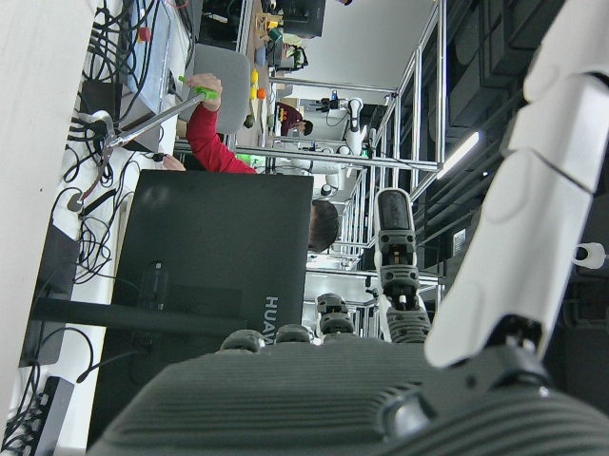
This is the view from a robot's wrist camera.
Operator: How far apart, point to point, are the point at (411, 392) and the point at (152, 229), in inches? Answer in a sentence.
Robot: Between the point at (411, 392) and the point at (152, 229), the distance is 28.3 inches.
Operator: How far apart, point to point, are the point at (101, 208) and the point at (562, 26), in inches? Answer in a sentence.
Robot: Between the point at (101, 208) and the point at (562, 26), the distance is 34.4 inches.
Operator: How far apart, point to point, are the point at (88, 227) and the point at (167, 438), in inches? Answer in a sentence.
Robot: Between the point at (88, 227) and the point at (167, 438), the distance is 32.5 inches.
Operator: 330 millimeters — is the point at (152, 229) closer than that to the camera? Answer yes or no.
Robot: no
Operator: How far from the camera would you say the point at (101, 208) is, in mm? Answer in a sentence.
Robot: From where the picture was taken, the point at (101, 208) is about 880 millimeters away.
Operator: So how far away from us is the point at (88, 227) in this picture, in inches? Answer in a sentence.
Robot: Relative to the camera, the point at (88, 227) sits at a depth of 32.7 inches.
